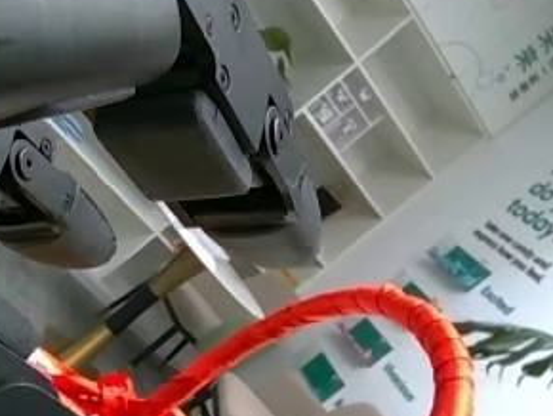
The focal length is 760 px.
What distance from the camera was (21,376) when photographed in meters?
0.10

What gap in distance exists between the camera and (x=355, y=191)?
162.05 inches

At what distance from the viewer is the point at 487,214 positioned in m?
3.68

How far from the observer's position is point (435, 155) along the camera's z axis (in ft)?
13.58

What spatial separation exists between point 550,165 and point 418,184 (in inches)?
26.24

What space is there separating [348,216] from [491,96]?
923 millimetres

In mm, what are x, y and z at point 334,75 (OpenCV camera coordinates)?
(267, -632, 3793)

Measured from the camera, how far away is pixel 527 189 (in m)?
3.64

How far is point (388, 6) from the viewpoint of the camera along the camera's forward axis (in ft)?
12.47

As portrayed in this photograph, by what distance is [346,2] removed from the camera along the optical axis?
3862 mm

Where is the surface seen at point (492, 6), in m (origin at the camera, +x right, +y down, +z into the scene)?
(0.994, -0.932, 3.803)

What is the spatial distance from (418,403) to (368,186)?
4.709 feet

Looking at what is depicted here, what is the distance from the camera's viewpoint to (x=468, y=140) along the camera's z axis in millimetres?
4126

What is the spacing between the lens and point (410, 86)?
4101 millimetres

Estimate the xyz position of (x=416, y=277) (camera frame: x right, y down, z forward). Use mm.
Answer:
(647, 334, 3662)
